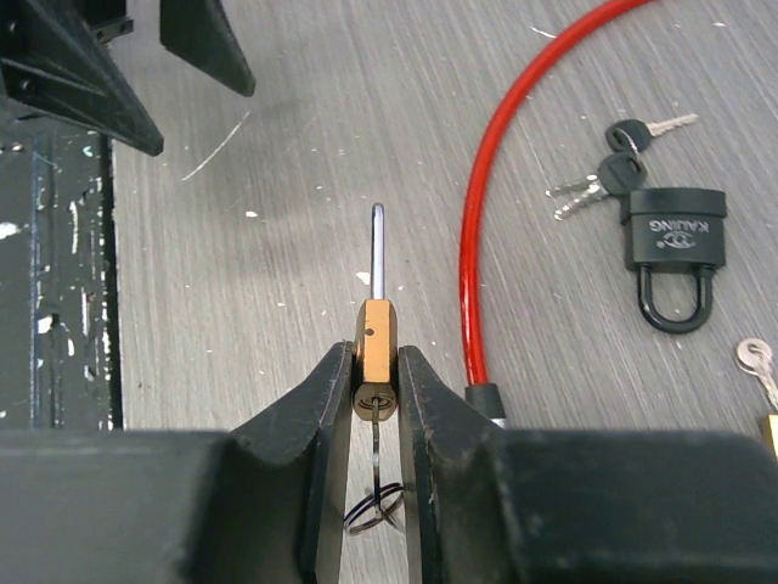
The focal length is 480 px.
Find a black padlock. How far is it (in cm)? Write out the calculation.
Location: (674, 224)
Endpoints: (674, 187), (674, 332)
Apparent size = 332 − 187 = 145 px
Real size ≈ 8.8 cm
Distance from the camera = focal length × real size ÷ apparent size = 480 × 8.8 ÷ 145 = 29.1 cm
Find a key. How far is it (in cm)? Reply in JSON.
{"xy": [623, 130], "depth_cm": 32.6}
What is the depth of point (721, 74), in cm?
33.7
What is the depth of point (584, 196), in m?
0.325
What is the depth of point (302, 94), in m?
0.395
